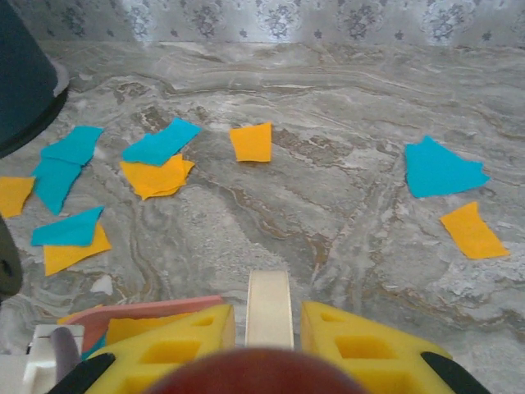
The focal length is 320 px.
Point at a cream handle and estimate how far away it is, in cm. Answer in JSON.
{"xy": [269, 304], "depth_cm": 9.4}
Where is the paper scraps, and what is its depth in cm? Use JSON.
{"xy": [250, 140], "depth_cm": 38.0}
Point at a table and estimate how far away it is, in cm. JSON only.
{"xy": [329, 99], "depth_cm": 41.2}
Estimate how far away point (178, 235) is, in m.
0.313
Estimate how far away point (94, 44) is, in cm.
54.9
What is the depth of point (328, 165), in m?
0.349
